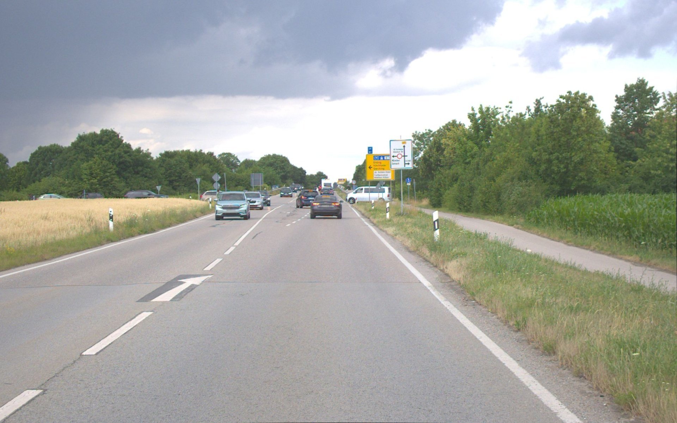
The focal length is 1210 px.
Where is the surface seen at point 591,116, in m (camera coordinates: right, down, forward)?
(13.17, -4.67, 62.25)

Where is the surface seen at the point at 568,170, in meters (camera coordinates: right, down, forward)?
(11.93, -1.85, 61.97)

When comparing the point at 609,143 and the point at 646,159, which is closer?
the point at 609,143

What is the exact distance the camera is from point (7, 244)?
29.6 meters

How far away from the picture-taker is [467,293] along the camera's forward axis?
59.4 ft

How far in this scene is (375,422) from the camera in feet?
26.5

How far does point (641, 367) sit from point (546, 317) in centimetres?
392

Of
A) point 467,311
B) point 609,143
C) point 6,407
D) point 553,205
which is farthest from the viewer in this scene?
point 609,143

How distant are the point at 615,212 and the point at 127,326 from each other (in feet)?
90.5

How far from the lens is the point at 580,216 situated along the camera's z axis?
44.9 meters

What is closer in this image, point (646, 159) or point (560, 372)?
point (560, 372)

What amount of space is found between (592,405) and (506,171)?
221 feet

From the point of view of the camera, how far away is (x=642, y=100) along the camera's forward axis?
69.5 metres

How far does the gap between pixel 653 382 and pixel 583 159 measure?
54522mm

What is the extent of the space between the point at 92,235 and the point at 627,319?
27278 mm

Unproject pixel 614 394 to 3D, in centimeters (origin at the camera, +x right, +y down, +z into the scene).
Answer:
(203, 136, 882)

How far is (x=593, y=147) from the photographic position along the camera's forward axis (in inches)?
2463

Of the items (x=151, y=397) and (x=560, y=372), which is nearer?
(x=151, y=397)

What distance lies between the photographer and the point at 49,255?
94.0ft

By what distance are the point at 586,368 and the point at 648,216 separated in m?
26.4

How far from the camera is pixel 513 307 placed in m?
13.8

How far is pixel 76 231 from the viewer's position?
3848 centimetres

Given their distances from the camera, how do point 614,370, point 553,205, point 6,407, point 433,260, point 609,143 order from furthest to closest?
point 609,143, point 553,205, point 433,260, point 614,370, point 6,407
